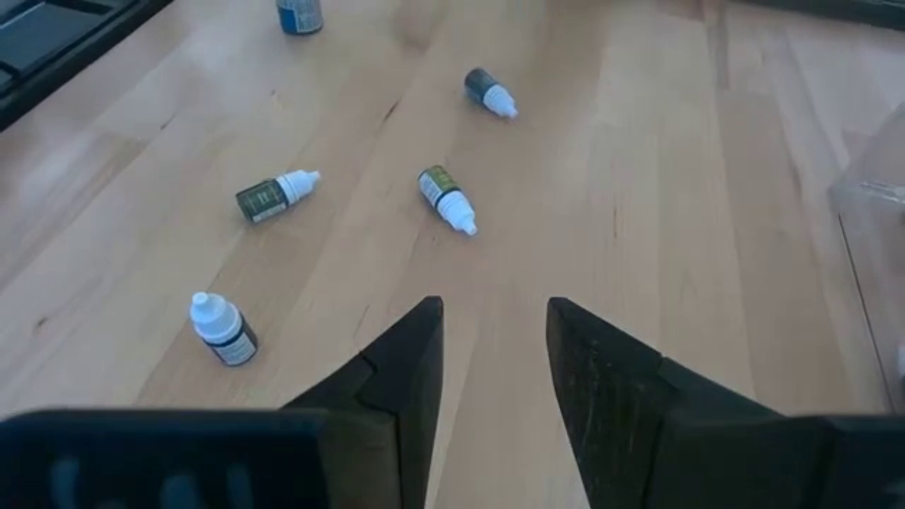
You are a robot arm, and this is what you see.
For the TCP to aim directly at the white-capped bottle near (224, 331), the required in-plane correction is 11 centimeters to the left and 4 centimeters down.
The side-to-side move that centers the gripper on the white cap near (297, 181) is 10 centimeters to the left.
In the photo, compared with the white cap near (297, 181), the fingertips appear lower.
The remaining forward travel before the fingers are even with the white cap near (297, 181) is 16 centimeters.
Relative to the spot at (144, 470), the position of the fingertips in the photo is higher.
